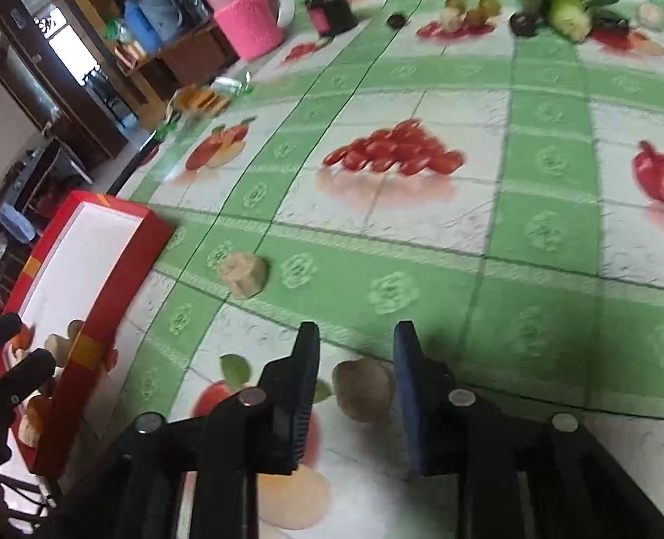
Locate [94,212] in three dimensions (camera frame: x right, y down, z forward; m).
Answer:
(-0.305, -0.066, 0.361)

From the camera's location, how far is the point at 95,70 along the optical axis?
9.807 ft

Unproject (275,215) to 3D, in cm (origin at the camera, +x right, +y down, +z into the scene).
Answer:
(-3.7, -3.5, 22.5)

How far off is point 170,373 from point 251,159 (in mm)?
183

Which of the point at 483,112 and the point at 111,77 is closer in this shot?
the point at 483,112

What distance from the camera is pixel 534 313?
5.04 inches

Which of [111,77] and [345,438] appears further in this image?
[111,77]

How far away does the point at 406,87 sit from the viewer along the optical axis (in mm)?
248

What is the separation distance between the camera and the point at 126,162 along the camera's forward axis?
2784 mm

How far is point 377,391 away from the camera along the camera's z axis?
0.435 ft

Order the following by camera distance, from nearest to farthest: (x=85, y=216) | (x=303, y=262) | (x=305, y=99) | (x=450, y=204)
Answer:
1. (x=450, y=204)
2. (x=303, y=262)
3. (x=305, y=99)
4. (x=85, y=216)

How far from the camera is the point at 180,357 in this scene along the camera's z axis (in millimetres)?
194

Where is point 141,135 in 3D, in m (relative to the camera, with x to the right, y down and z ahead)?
(-2.013, -1.356, 3.026)

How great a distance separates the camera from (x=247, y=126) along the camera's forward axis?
318 millimetres

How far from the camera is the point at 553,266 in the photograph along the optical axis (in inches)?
5.27

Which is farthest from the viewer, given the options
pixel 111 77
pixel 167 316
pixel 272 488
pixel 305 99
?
pixel 111 77

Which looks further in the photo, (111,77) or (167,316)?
(111,77)

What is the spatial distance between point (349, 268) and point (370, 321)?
3.3cm

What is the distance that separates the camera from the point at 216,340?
0.19 m

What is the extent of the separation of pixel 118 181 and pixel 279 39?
0.31m

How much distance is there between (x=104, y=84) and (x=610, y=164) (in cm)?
478.6

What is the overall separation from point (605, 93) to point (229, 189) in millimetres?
301

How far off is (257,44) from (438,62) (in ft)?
1.02
